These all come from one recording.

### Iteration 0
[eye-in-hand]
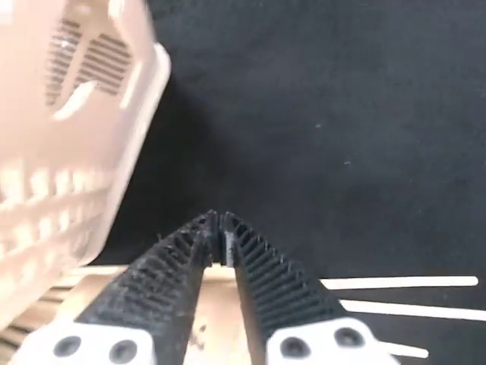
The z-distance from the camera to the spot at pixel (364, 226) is 9 inches.
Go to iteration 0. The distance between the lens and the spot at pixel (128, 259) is 8 inches.

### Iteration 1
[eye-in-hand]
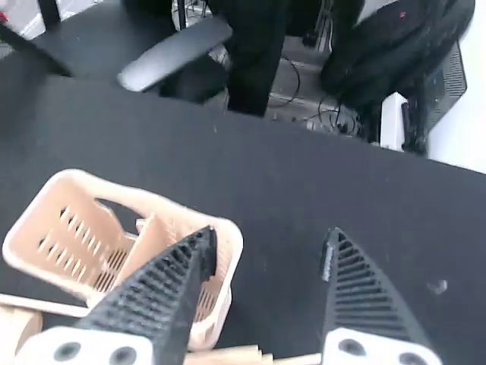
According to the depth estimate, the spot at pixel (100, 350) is 3 inches from the camera.
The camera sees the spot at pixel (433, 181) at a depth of 17 inches.

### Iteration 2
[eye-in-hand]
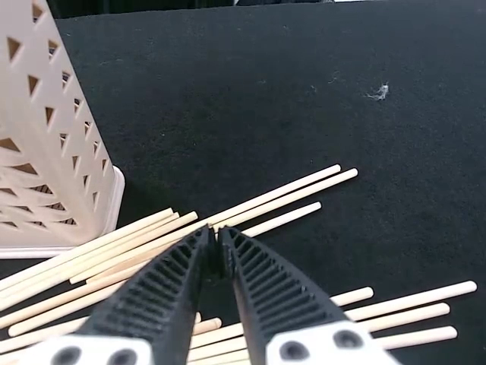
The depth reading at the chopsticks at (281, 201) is 9 inches.
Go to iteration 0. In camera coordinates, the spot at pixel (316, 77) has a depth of 9 inches.
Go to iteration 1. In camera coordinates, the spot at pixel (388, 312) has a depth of 3 inches.

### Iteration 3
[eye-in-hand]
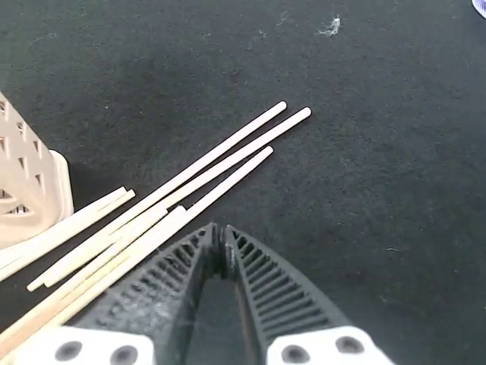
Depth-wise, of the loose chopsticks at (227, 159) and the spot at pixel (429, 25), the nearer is the loose chopsticks at (227, 159).
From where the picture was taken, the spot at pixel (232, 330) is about 7 inches away.
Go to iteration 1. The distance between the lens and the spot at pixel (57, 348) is 3 inches.
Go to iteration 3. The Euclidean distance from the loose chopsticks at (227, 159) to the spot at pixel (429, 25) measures 7 inches.
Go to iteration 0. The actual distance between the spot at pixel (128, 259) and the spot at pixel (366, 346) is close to 7 inches.
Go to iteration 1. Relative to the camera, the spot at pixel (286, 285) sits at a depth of 15 inches.
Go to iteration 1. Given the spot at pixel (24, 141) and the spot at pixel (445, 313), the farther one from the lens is the spot at pixel (24, 141).
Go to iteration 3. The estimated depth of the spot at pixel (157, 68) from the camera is 10 inches.
